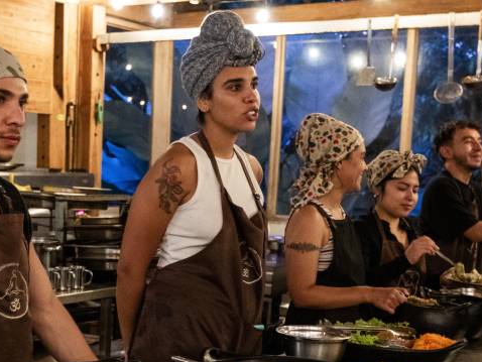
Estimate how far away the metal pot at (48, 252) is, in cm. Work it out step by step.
Opposite edges: (48, 236), (48, 268)
True size: about 18.8 cm
Size in pixels = 268 - 236 = 32 px
Focal length: about 860 px
Depth = focal length * true size / size in pixels = 860 * 18.8 / 32 = 505.2 cm
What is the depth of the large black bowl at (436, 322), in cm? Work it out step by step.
Opposite edges: (394, 314), (470, 319)
True size: about 29.0 cm
Size in pixels = sqrt((470 - 394)^2 + (319 - 314)^2) = 76 px
Depth = focal length * true size / size in pixels = 860 * 29.0 / 76 = 328.2 cm
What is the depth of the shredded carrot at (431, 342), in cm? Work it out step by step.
Opposite edges: (413, 341), (456, 341)
True size: about 14.8 cm
Size in pixels = 456 - 413 = 43 px
Depth = focal length * true size / size in pixels = 860 * 14.8 / 43 = 296.0 cm
